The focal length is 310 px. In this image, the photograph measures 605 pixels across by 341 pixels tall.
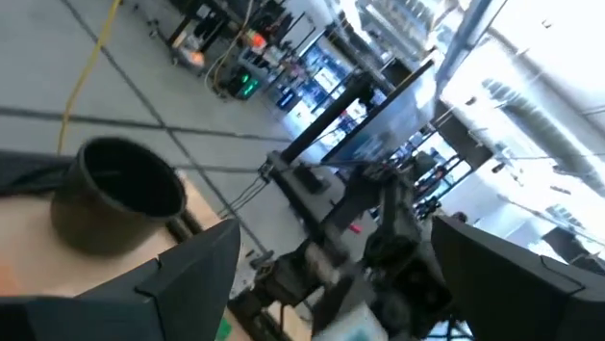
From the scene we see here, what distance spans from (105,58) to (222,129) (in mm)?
1237

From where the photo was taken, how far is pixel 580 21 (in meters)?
2.630

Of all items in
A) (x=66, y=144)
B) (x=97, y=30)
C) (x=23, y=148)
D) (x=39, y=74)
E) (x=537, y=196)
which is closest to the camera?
(x=23, y=148)

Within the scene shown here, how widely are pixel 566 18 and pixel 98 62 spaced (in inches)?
160.01

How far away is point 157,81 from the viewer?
10.178ft

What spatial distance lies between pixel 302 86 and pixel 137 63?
7.623 ft

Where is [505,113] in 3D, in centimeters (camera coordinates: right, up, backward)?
(249.4, 70.4, -376.8)

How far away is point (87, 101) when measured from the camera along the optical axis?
2131 mm

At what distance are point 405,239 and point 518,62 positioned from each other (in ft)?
13.480

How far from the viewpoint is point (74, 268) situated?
1.488 feet

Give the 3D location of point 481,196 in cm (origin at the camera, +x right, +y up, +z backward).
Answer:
(248.1, -35.3, -425.9)

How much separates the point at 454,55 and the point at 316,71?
194.3cm

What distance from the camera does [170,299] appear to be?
2.52 inches

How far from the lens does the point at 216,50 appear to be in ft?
13.606

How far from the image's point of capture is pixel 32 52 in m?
2.054

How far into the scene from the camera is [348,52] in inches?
187.64

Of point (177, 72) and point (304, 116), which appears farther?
point (304, 116)

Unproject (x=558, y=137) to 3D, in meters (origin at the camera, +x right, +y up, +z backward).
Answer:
(2.925, 0.380, -3.487)

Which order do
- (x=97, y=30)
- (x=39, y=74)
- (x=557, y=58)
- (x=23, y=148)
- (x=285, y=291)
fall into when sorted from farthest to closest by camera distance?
(x=557, y=58), (x=97, y=30), (x=39, y=74), (x=23, y=148), (x=285, y=291)

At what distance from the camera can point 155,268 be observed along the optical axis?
7.0 centimetres

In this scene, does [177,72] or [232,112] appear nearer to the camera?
[177,72]

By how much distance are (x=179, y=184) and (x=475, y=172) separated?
14.859 ft

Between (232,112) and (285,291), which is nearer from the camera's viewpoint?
(285,291)
